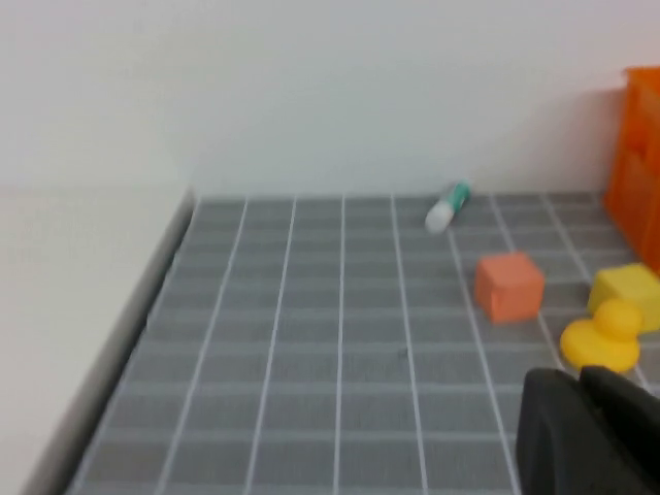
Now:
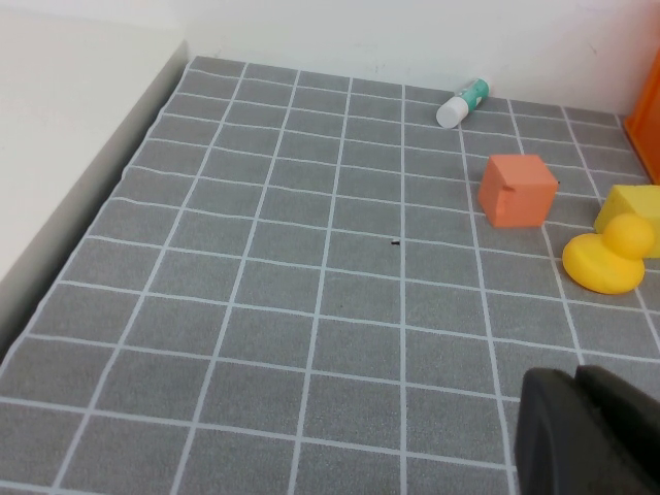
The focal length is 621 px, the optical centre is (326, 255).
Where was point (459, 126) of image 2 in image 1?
[448, 229]
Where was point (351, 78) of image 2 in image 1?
[343, 196]
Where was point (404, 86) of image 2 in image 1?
[393, 196]
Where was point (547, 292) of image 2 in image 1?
hidden
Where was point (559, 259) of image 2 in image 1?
[558, 347]
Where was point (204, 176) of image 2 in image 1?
[221, 315]
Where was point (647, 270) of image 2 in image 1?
[642, 346]
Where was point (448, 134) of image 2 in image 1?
[438, 238]
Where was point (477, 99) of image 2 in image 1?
[461, 200]
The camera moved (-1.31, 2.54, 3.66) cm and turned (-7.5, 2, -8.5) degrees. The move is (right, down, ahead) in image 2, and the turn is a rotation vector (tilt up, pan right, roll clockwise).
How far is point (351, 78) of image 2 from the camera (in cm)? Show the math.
In image 1: (343, 196)
Lens distortion: small
Without the rotation = (343, 196) rotated by (7.5, -2, 8.5) degrees = (336, 114)
Disparity in y = 114 - 78 = 36 px
Pixels from centre = 114 - 255 = -141 px
Depth = (focal length * move down - pixels from centre * move ahead) / disparity = (621 * 2.54 - (-141) * 3.66) / 36 = (1577.34 - (-516.06)) / 36 = 2093.4 / 36 = 58.2 cm
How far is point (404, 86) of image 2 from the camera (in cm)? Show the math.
In image 1: (393, 196)
Lens distortion: small
Without the rotation = (393, 196) rotated by (7.5, -2, 8.5) degrees = (387, 122)
Disparity in y = 122 - 86 = 36 px
Pixels from centre = 122 - 255 = -133 px
Depth = (focal length * move down - pixels from centre * move ahead) / disparity = (621 * 2.54 - (-133) * 3.66) / 36 = (1577.34 - (-486.78)) / 36 = 2064.12 / 36 = 57.3 cm
